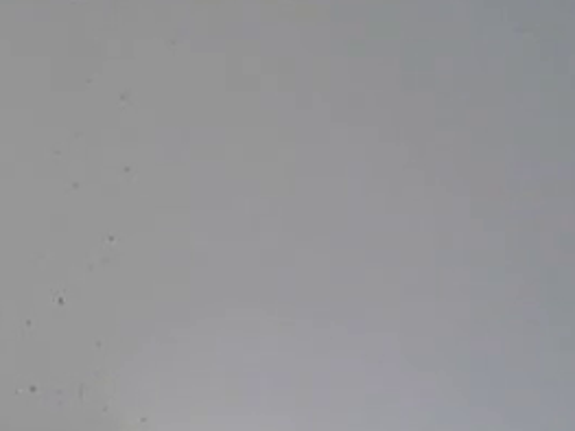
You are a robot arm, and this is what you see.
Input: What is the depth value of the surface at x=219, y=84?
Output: 71.2cm
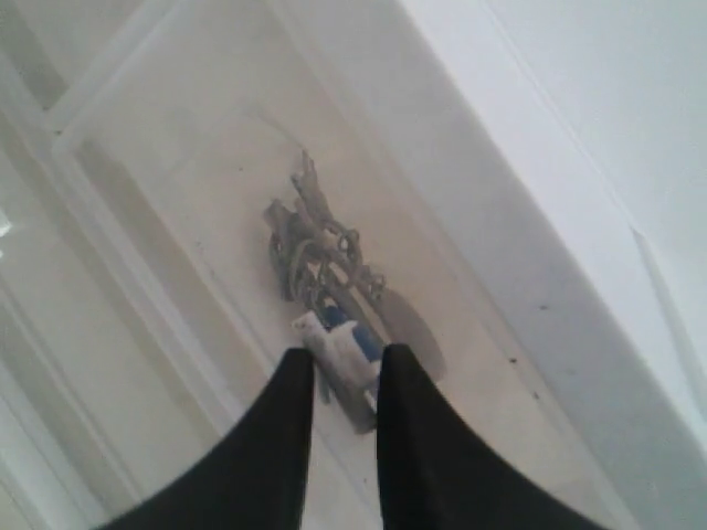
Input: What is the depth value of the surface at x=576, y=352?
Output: 10.8cm
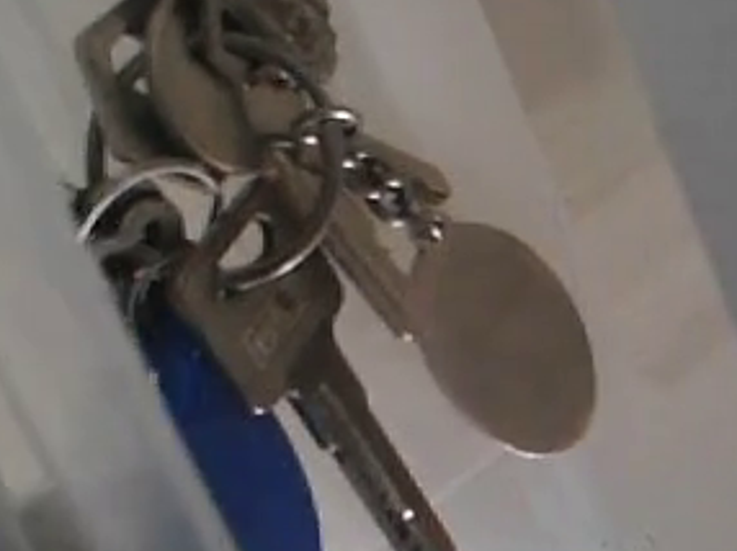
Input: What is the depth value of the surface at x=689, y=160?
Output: 12.4cm
